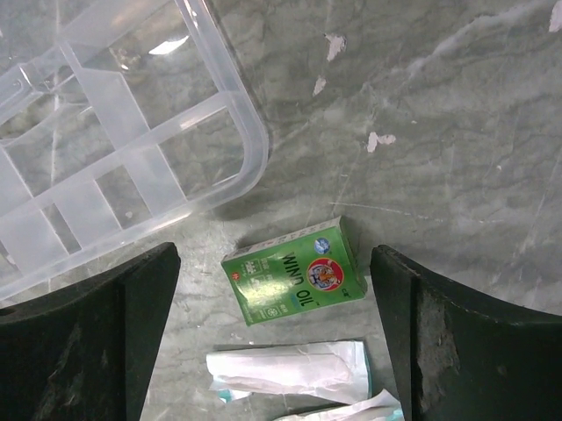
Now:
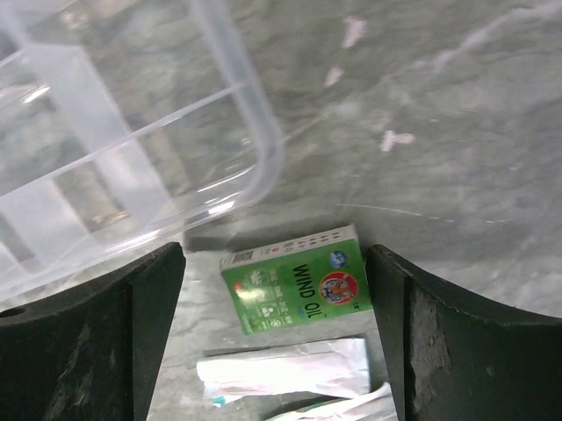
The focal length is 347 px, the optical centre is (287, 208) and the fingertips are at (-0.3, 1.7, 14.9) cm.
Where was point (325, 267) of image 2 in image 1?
[310, 253]
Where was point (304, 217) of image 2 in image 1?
[299, 214]
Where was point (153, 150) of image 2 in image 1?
[172, 154]
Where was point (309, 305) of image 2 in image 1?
[300, 293]
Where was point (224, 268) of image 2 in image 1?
[225, 260]
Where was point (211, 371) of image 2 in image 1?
[218, 365]
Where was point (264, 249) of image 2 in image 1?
[262, 243]
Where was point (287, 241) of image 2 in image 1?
[282, 236]
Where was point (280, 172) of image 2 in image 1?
[269, 169]
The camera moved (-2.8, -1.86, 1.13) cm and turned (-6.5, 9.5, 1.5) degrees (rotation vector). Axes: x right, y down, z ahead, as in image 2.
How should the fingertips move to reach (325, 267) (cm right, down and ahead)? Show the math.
In image 1: (310, 253)
Lens distortion: small
Without the rotation = (310, 253) rotated by (6.5, -9.5, -1.5) degrees = (253, 214)
Disparity in x = 253 - 325 = -72 px
Pixels from centre = 253 - 287 = -34 px
Depth = (focal length * move right - pixels from centre * move ahead) / disparity = (347 * (-2.8) - (-34) * 1.13) / (-72) = (-971.6 - (-38.42)) / (-72) = -933.18 / (-72) = 13.0 cm
Right of the camera = (x - centre x) * depth / focal length = (325 - 287) * 13.0 / 347 = 1.4 cm
Down from the camera = (y - centre y) * depth / focal length = (267 - 208) * 13.0 / 347 = 2.2 cm
From the fingertips = (right, down, depth) - fingertips = (1.4, 2.2, 13.0) - (-0.3, 1.7, 14.9) = (1.7, 0.5, -1.9) cm
Between the fingers? maybe
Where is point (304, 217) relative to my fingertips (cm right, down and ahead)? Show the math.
In image 1: (299, 214)
Lens distortion: small
Without the rotation = (299, 214) rotated by (6.5, -9.5, -1.5) degrees = (241, 175)
Disparity in x = 241 - 304 = -63 px
Pixels from centre = 241 - 287 = -46 px
Depth = (focal length * move right - pixels from centre * move ahead) / disparity = (347 * (-2.8) - (-46) * 1.13) / (-63) = (-971.6 - (-51.98)) / (-63) = -919.62 / (-63) = 14.6 cm
Right of the camera = (x - centre x) * depth / focal length = (304 - 287) * 14.6 / 347 = 0.7 cm
Down from the camera = (y - centre y) * depth / focal length = (217 - 208) * 14.6 / 347 = 0.4 cm
From the fingertips = (right, down, depth) - fingertips = (0.7, 0.4, 14.6) - (-0.3, 1.7, 14.9) = (1.0, -1.3, -0.3) cm
Between the fingers? maybe
